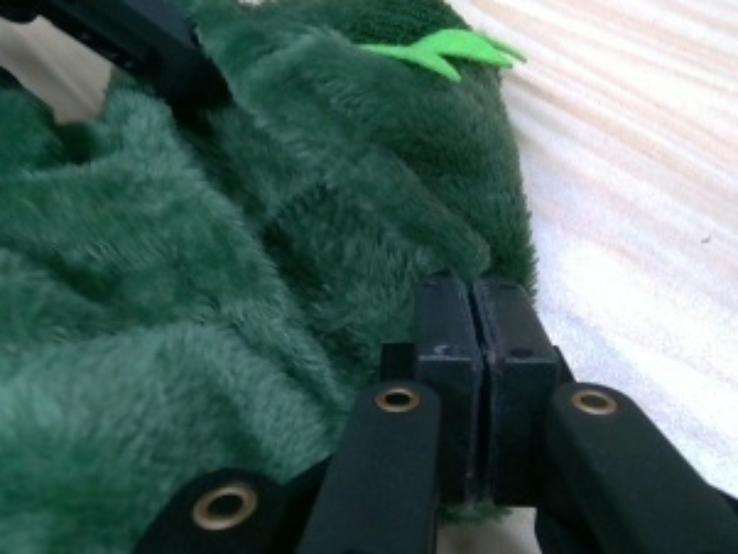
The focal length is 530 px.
I'd like the distance from the camera to point <418, 440>. Use millimeters. 60 millimeters.
Work out how far point <464, 145> is from point <128, 354>. Use millimeters. 65 millimeters.
Quick one: depth of point <464, 145>, in millimeters? 90 millimeters.
Give the depth of point <300, 361> relative to the camera. Use millimeters. 83 millimeters.
What's the 3D distance point <91, 109> to point <300, 361>, in millimeters? 142 millimeters.
